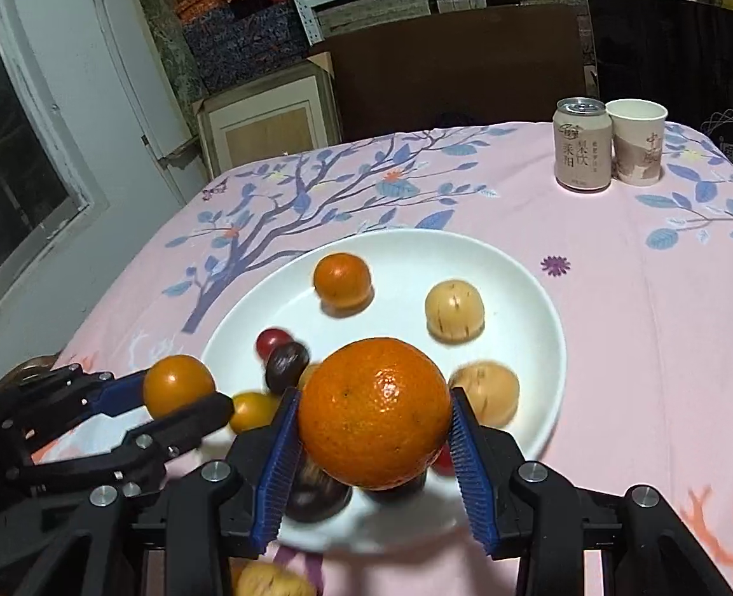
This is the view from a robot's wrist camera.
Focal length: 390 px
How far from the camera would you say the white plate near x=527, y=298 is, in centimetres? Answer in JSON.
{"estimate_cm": 25.3}
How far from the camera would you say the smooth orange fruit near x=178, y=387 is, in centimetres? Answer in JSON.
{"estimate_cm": 15.9}
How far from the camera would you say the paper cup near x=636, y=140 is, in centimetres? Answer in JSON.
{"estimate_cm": 30.8}
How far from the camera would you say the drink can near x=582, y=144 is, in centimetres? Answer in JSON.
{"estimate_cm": 32.7}
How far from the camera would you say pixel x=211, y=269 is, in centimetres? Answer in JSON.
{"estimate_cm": 45.5}
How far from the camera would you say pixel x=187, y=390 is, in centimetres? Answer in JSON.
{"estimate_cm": 16.0}
